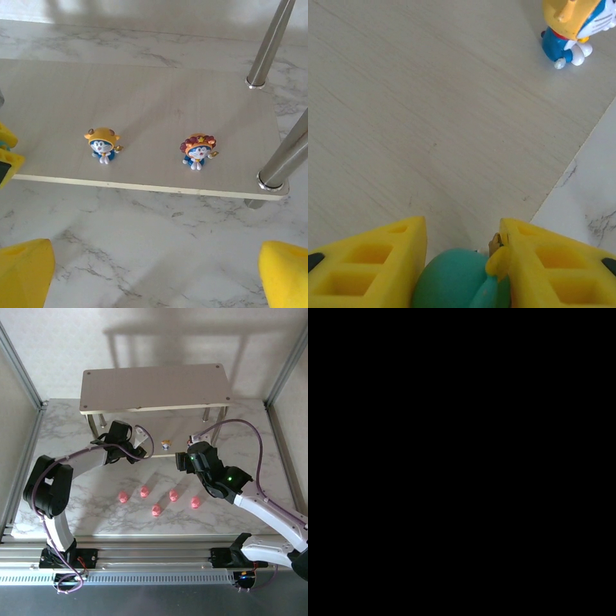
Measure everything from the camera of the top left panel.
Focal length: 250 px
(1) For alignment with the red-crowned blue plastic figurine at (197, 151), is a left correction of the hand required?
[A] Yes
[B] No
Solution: [B]
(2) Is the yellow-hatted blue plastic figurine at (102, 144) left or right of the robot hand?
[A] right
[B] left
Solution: [B]
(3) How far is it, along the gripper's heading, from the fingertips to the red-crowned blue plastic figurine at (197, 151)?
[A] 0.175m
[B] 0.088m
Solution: [A]
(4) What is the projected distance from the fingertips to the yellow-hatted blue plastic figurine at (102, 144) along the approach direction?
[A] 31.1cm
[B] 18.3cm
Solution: [B]
